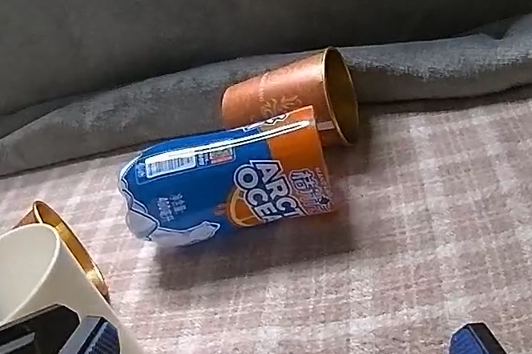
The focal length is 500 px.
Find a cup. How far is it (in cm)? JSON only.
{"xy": [319, 81], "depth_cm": 31.5}
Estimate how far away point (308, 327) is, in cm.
25.0
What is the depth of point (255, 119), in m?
0.341
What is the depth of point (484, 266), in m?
0.248
